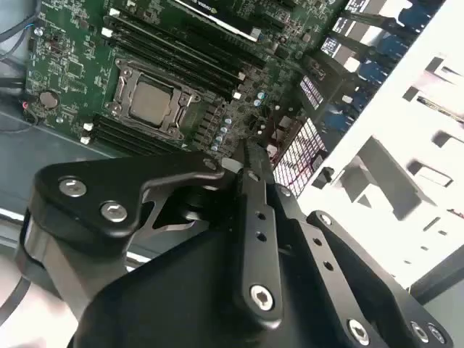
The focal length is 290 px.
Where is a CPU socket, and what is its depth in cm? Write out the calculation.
Location: (150, 101)
Edges: (137, 129), (162, 71)
Span in pixels = √((162 − 137)² + (129 − 71)²) = 63 px
Physical span ≈ 7.9 cm
Depth = focal length × physical span / span in pixels = 290 × 7.9 / 63 = 36.4 cm
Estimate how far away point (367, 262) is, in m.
0.101
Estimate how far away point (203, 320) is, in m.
0.062
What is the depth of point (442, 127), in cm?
35.9
